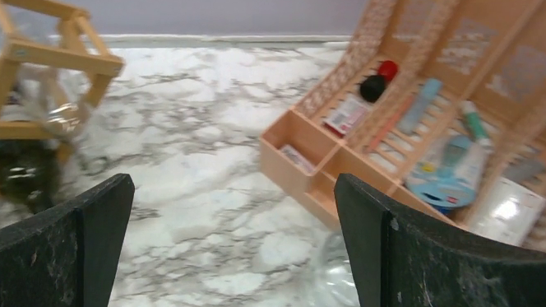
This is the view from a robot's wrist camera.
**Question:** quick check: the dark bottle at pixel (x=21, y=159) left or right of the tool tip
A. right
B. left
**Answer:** B.

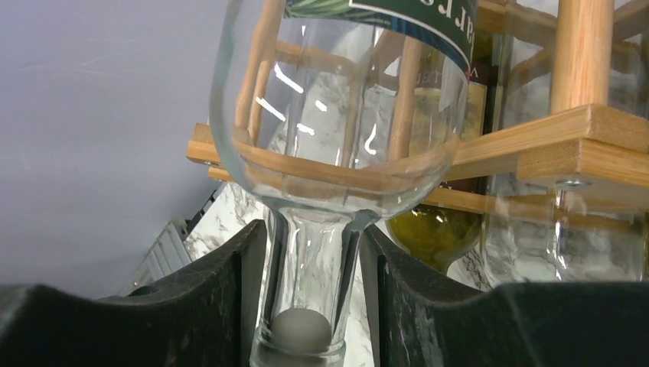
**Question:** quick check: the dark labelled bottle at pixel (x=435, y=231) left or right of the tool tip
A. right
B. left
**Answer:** A.

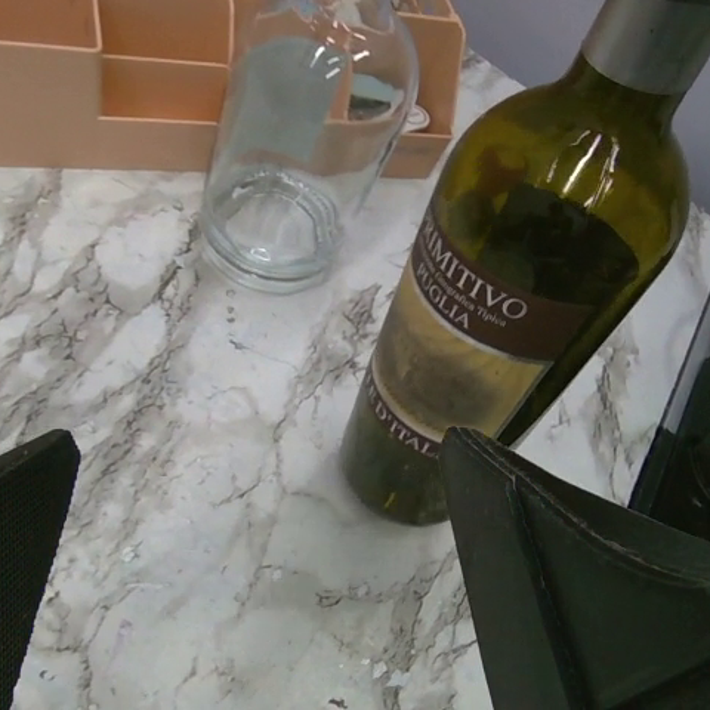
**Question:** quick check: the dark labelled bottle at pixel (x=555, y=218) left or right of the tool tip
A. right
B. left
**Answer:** A.

